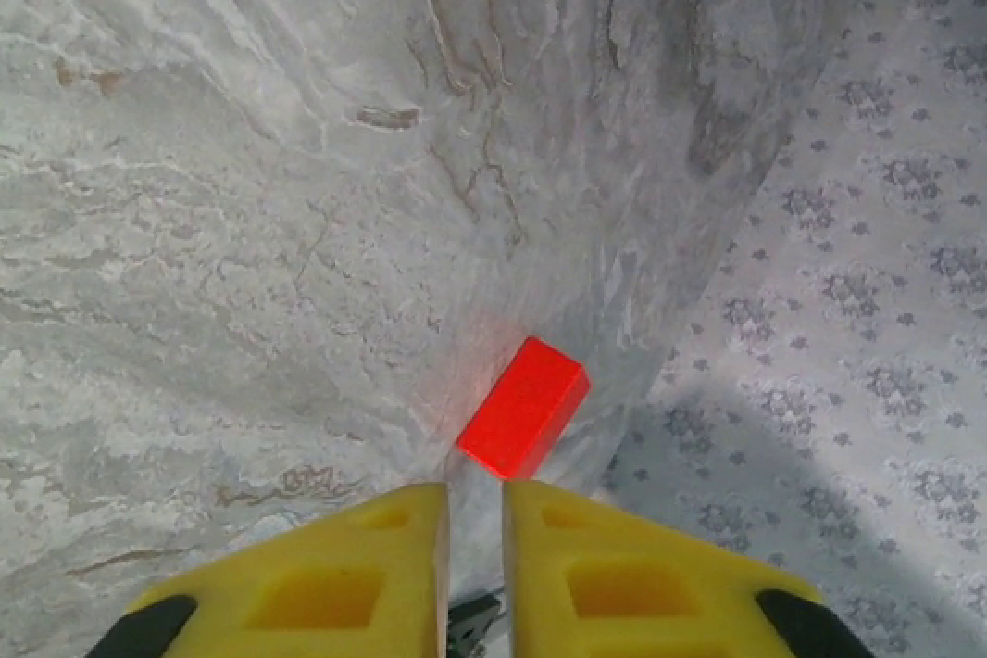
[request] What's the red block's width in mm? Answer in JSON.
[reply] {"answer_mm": 37}
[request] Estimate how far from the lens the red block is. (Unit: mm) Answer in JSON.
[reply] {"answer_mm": 322}
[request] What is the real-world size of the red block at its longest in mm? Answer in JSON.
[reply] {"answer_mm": 60}
